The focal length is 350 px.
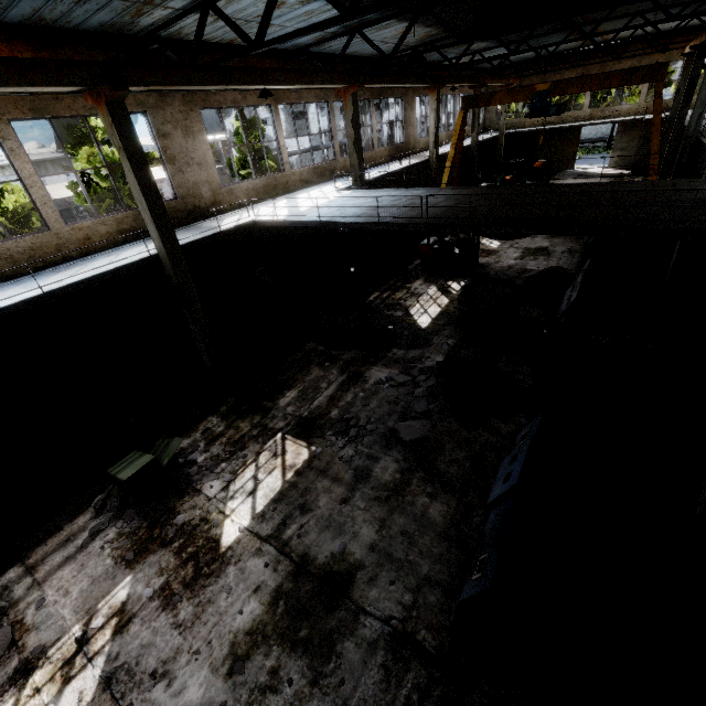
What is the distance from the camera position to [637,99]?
41.6 m

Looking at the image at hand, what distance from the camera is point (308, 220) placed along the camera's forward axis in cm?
1128

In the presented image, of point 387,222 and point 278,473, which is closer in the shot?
point 278,473

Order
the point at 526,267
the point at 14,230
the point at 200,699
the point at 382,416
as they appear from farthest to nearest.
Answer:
the point at 14,230 > the point at 526,267 > the point at 382,416 > the point at 200,699

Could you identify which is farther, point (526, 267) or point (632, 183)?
point (526, 267)

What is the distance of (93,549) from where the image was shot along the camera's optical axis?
7.01m

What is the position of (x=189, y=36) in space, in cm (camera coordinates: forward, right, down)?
(1162, -539, -1040)

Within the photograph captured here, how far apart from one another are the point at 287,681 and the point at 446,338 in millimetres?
9571

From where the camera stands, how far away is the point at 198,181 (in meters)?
13.2

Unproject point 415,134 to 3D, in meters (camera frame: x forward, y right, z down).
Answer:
(25.62, 4.52, -15.90)

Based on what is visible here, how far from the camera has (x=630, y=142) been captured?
105ft

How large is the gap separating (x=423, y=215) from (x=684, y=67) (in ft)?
103

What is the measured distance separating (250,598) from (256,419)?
4498mm

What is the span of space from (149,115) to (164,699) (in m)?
14.6

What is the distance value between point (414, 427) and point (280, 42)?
9.84 meters

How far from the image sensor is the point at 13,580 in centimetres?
668

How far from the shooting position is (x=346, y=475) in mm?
7742

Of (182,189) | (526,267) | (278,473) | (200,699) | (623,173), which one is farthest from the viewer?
(623,173)

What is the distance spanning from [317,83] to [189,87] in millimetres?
5352

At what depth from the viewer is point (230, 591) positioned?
6.02m

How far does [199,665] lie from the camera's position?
206 inches

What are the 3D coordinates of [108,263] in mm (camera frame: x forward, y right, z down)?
(9781, -6770, -2491)

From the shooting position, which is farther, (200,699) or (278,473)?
(278,473)
